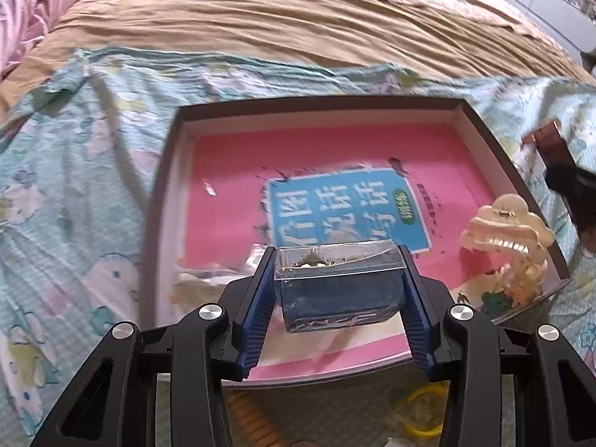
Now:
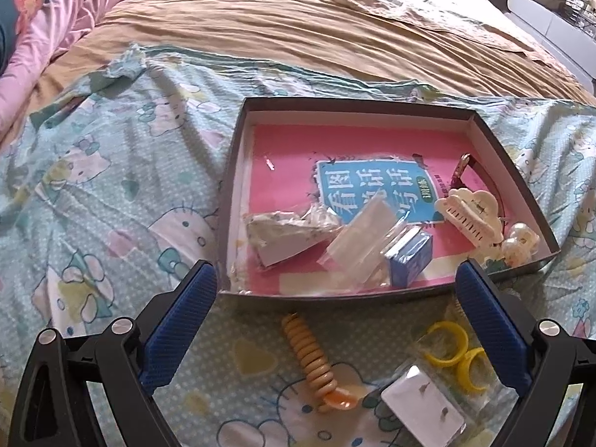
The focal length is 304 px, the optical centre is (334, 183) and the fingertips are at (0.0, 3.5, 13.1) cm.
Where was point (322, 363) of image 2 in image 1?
out of view
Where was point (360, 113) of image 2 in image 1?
[324, 112]
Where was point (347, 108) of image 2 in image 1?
[307, 107]
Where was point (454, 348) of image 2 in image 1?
[439, 411]
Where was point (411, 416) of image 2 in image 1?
out of view
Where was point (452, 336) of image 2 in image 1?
[437, 399]
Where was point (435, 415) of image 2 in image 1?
out of view
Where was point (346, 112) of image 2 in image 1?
[306, 112]
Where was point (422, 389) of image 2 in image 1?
out of view
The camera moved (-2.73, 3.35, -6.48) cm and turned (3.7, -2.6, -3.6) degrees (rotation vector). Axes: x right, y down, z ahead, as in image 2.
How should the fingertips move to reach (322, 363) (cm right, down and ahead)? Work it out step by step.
Match in image 1: out of view, so can't triangulate
Estimated depth ~ 17.3 cm
Right of the camera ~ -0.8 cm
Down from the camera ~ 11.8 cm
From the fingertips = (right, down, depth) - fingertips = (-0.8, 11.8, 17.3) - (0.0, 3.5, 13.1) = (-0.8, 8.3, 4.2) cm
If I closed now, would that point be between the fingertips? no
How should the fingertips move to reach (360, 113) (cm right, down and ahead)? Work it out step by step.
Match in image 1: (324, 112)
Lens distortion: small
With the camera's turn undone = (324, 112) rotated by (-3.7, 2.6, 3.6) degrees = (342, 132)
Parallax in y = 132 - 113 = 19 px
Pixels from centre = 132 - 183 = -51 px
Depth = (focal length * move down - pixels from centre * move ahead) / parallax = (304 * 3.35 - (-51) * (-6.48)) / 19 = (1018.4 - 330.48) / 19 = 687.92 / 19 = 36.2 cm
Right of the camera ~ 3.3 cm
Down from the camera ~ -8.4 cm
From the fingertips = (right, down, depth) - fingertips = (3.3, -8.4, 36.2) - (0.0, 3.5, 13.1) = (3.3, -11.9, 23.1) cm
If I closed now, would that point be between the fingertips? no
